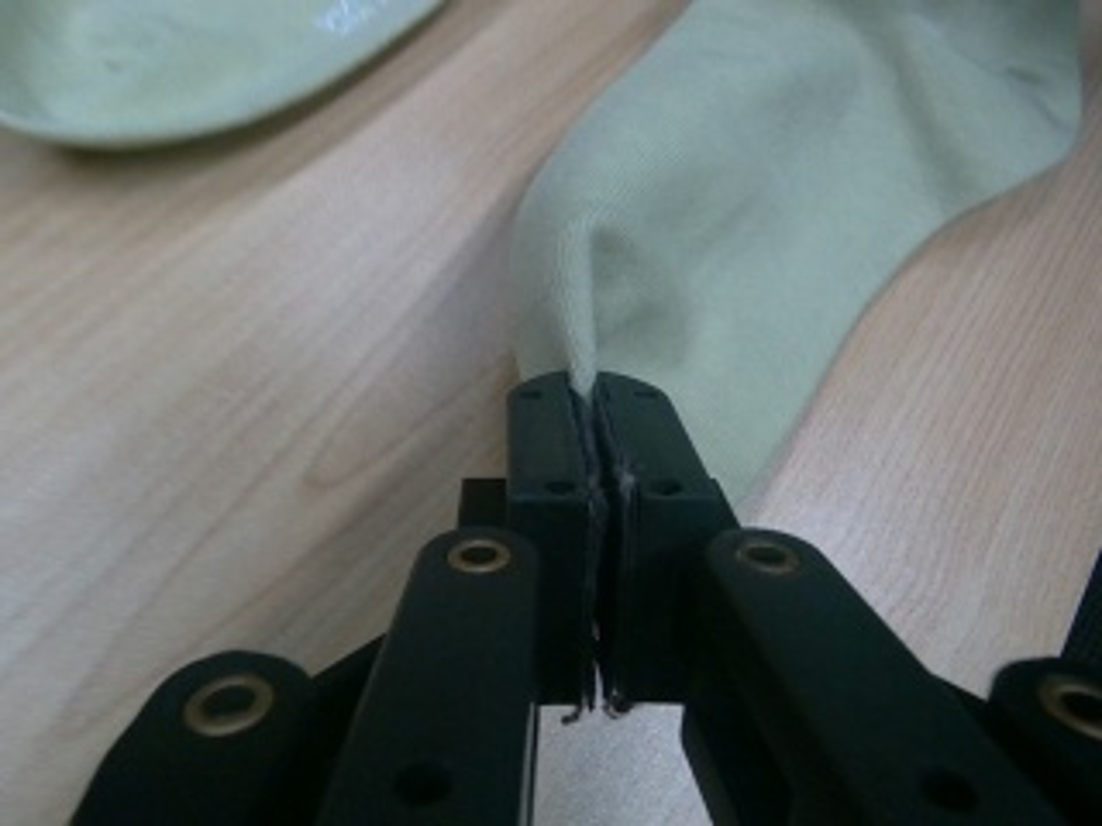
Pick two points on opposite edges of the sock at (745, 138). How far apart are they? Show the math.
Actual size: about 7.3 cm
Edge pixels: (652, 51), (889, 271)
Size in pixels = sqrt((889 - 652)^2 + (271 - 51)^2) = 323 px
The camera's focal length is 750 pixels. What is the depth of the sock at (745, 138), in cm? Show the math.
Distance = focal length * actual size / size in pixels = 750 * 7.3 / 323 = 17.0 cm
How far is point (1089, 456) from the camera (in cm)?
16.0
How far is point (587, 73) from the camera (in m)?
0.181
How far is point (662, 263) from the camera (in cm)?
14.2
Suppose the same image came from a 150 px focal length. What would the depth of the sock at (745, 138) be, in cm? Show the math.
Distance = focal length * actual size / size in pixels = 150 * 7.3 / 323 = 3.4 cm
